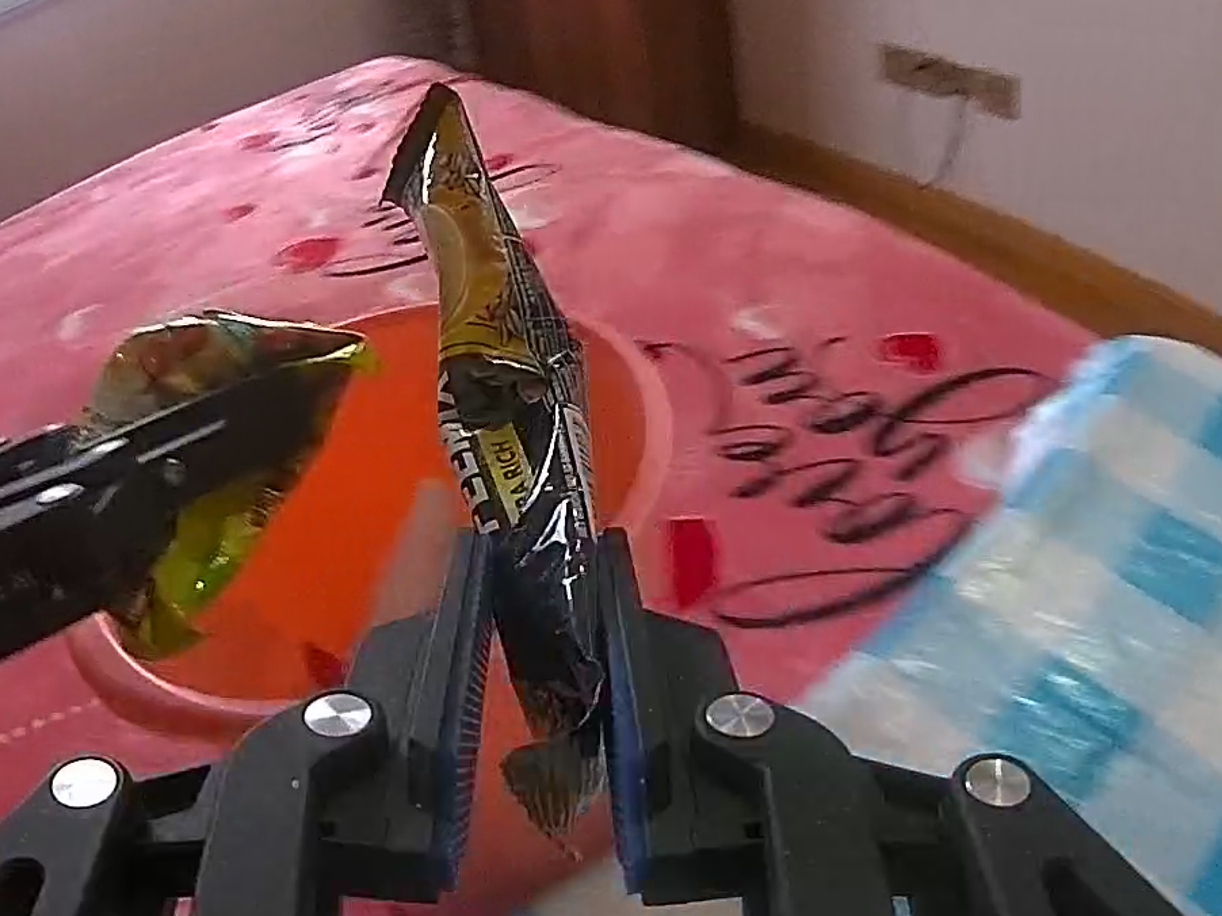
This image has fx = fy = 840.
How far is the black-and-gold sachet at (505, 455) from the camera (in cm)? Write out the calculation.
True span ≈ 2.2 cm
Endpoints: (451, 468), (590, 437)
Span in the image = √((590 - 451)² + (468 - 437)²) = 142 px
Distance = focal length × true span / span in the image = 840 × 2.2 / 142 = 13.0 cm
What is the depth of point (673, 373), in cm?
65.7
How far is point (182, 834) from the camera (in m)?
0.064
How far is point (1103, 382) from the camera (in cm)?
40.9
